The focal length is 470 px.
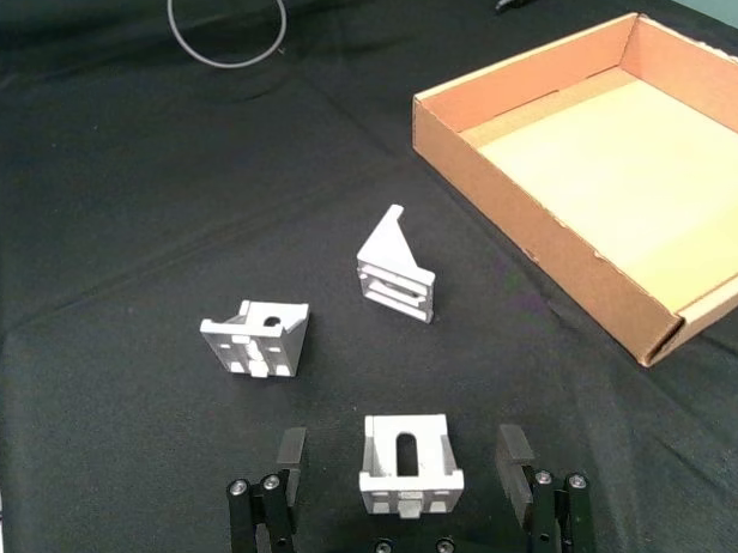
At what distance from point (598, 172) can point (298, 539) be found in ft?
0.898

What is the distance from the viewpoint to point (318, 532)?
18.9cm

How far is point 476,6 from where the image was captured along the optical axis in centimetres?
45.4

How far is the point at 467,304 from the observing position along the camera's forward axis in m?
0.250

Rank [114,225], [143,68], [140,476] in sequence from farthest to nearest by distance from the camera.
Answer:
[143,68] → [114,225] → [140,476]

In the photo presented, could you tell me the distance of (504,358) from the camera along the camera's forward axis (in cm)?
23.1

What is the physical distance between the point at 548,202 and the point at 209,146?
23.5cm

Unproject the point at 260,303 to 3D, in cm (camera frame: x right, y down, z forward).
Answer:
(-5.7, 1.4, 24.7)

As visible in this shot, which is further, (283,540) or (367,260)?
(367,260)

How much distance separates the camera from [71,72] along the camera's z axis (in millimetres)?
405

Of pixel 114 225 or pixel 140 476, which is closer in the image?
pixel 140 476

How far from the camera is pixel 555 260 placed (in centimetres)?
24.9

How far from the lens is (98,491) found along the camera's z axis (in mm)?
201

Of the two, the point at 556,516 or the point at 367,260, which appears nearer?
the point at 556,516

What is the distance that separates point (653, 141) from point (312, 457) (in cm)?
30.2

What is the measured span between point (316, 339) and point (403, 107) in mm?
207

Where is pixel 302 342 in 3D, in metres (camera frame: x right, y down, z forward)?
(-0.033, 0.033, 0.235)

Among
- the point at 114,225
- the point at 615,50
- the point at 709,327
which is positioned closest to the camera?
the point at 709,327

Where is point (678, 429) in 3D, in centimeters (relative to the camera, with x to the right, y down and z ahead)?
(13.7, 6.8, 20.8)

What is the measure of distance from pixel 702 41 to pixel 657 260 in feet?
0.867

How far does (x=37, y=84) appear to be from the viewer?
1.298ft

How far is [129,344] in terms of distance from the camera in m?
0.244

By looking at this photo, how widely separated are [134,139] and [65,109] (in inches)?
3.17
